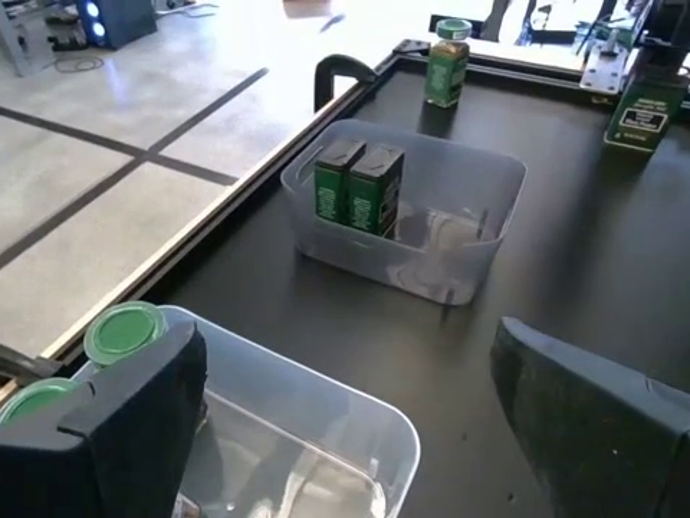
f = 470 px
Q1. Distance from camera to the spot at pixel 115,194 minus distance to the spot at pixel 407,458: what is it? Report lengths in cm. A rough figure will do.
A1. 167 centimeters

Q2. Distance from camera to the spot at pixel 242,239 minus distance to the spot at pixel 446,407: what is it? Report lengths in cm. A rough figure will do.
A2. 13 centimeters

Q3. Distance from the spot at pixel 637,323 to the spot at pixel 115,194? Report lengths in cm. A rough figure will do.
A3. 198 centimeters

Q4. How distant is the spot at pixel 446,407 from the spot at pixel 407,458? Report lengths in cm. A rough figure will do.
A4. 11 centimeters

